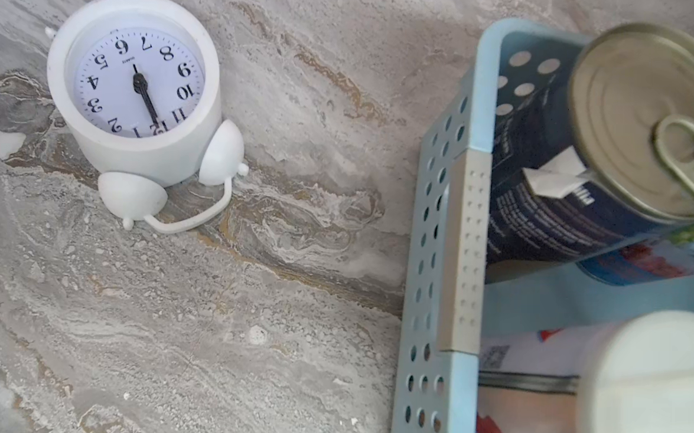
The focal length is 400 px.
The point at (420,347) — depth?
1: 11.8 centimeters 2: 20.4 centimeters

2

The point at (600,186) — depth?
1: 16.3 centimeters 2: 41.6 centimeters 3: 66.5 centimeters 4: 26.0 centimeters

1

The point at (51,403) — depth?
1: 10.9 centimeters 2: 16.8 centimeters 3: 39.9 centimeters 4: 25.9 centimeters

2

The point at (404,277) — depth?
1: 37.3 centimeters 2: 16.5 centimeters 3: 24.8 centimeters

3

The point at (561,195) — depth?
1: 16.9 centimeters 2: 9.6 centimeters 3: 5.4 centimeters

1

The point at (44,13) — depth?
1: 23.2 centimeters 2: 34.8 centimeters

1

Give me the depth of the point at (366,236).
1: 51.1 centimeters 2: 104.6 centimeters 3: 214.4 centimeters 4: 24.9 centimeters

4

